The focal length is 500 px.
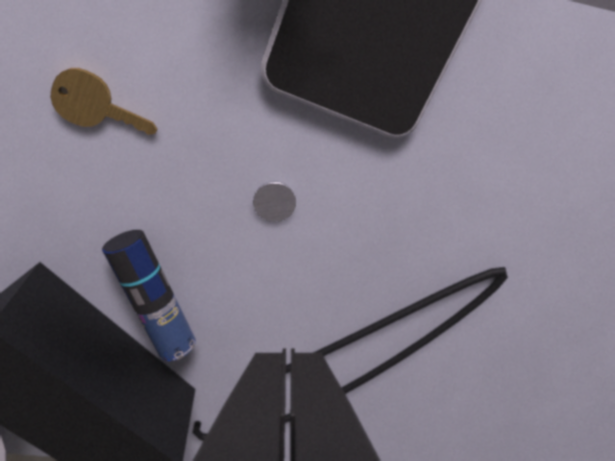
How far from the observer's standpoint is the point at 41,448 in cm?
24.3

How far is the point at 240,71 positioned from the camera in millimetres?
218

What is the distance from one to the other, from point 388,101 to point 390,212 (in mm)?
60

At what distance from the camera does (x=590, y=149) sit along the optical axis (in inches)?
9.67

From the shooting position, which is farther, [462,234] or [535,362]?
[535,362]

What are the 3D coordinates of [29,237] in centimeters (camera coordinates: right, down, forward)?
(-13.8, 0.4, 24.9)

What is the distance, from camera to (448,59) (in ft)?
0.698

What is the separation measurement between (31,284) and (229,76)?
0.138 m

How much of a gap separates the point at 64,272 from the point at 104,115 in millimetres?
90

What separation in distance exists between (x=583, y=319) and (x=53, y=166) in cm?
30.0

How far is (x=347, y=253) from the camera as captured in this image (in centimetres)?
26.5

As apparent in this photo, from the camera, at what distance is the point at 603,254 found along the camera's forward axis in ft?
0.905

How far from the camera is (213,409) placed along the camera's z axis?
1.024 ft

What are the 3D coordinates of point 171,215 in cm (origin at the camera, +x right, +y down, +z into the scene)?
(-6.7, -0.7, 24.8)

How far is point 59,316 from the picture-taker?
24.5 cm

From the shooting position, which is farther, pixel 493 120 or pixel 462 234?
pixel 462 234
